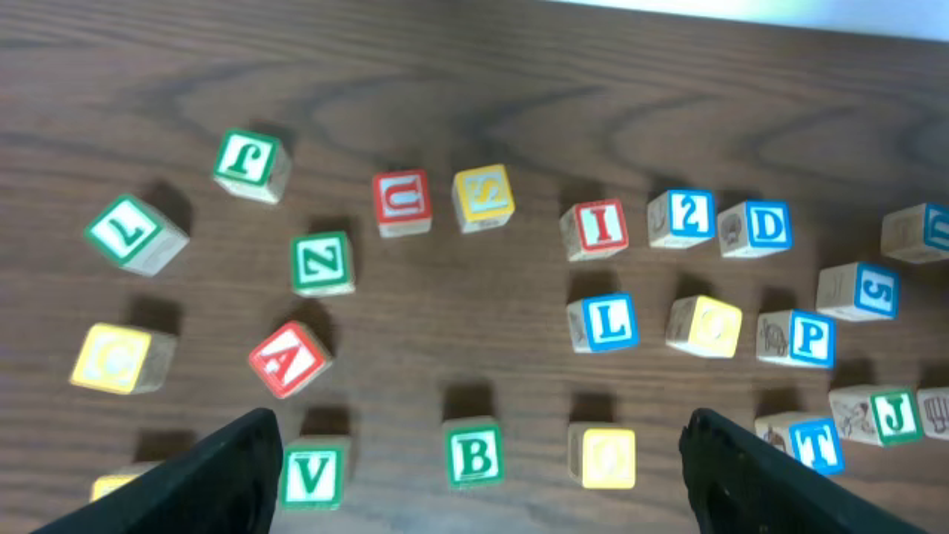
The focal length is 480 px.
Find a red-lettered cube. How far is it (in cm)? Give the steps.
Pixel: (291, 358)
Edges: (263, 381), (315, 339)
Span in the image = sqrt((315 - 263)**2 + (381 - 339)**2) = 67 px
Real span ~ 3.3 cm
Distance from the camera = focal length * real span / span in the image = 480 * 3.3 / 67 = 23.6 cm
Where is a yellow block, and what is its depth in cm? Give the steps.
Pixel: (608, 442)
Edges: (608, 429), (608, 488)
Span in the image = 488 - 429 = 59 px
Real span ~ 3.1 cm
Distance from the camera = focal length * real span / span in the image = 480 * 3.1 / 59 = 25.2 cm
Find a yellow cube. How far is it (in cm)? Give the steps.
Pixel: (482, 198)
Edges: (454, 205), (510, 191)
Span in the image = sqrt((510 - 454)**2 + (205 - 191)**2) = 58 px
Real span ~ 3.4 cm
Distance from the camera = focal length * real span / span in the image = 480 * 3.4 / 58 = 28.1 cm
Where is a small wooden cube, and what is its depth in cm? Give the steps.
Pixel: (134, 235)
Edges: (112, 261), (158, 212)
Span in the image = sqrt((158 - 112)**2 + (261 - 212)**2) = 67 px
Real span ~ 3.3 cm
Distance from the camera = focal length * real span / span in the image = 480 * 3.3 / 67 = 23.6 cm
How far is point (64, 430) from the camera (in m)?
0.257
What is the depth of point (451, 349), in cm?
29.2
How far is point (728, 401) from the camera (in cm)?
30.8
